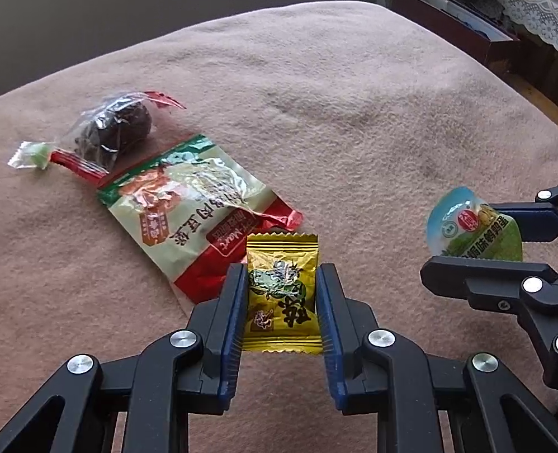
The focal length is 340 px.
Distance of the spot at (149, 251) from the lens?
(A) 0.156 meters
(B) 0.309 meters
(A)
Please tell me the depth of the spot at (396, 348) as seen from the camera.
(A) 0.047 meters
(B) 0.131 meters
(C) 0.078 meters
(C)
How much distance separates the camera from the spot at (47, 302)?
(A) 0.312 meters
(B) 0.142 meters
(B)
